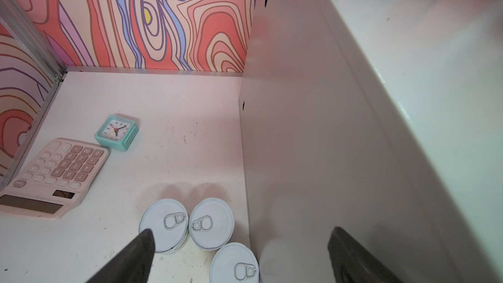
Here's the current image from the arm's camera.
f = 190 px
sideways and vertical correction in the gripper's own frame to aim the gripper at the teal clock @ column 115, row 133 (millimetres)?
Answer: Left 265 millimetres, down 92 millimetres.
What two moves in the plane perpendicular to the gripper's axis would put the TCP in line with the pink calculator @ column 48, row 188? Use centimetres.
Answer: Left 34 centimetres, down 14 centimetres.
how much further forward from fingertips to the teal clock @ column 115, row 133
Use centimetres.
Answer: 30 centimetres.
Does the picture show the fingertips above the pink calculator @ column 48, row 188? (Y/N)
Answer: N.
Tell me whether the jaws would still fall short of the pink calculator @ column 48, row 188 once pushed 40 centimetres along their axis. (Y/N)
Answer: N.
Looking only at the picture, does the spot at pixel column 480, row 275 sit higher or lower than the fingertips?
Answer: Lower.
